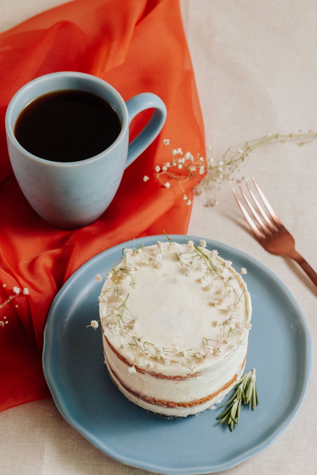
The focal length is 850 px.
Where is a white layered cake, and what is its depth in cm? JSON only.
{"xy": [175, 327], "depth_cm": 58.5}
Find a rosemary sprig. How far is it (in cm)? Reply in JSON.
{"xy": [239, 399], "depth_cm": 62.6}
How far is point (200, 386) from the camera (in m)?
0.600
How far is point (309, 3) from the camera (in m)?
0.871
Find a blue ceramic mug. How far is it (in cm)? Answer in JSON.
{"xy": [86, 175], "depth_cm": 64.7}
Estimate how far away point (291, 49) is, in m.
0.846
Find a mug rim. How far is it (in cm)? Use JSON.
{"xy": [61, 75], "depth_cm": 67.6}
